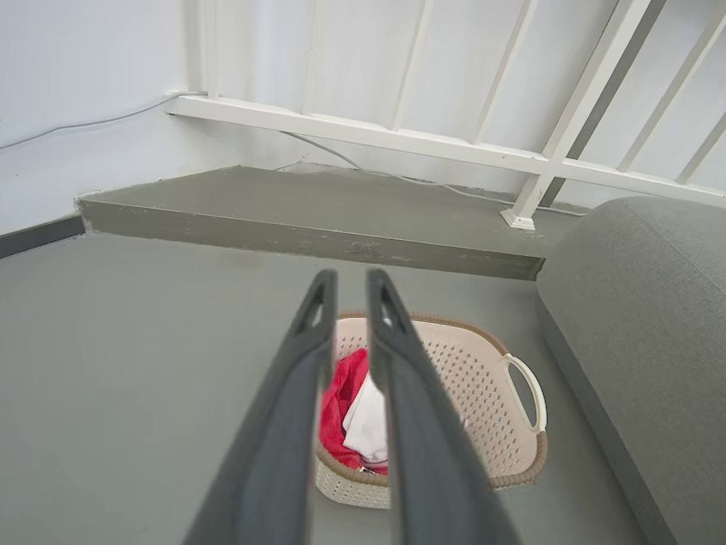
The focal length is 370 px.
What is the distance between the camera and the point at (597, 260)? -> about 59.2 cm
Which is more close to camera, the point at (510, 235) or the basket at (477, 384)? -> the basket at (477, 384)
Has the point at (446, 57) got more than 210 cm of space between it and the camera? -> no
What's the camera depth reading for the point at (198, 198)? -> about 76.6 cm
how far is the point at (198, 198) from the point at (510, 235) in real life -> about 73.5 cm
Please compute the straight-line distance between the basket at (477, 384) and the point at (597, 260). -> about 26.9 cm
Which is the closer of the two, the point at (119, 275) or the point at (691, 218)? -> the point at (691, 218)
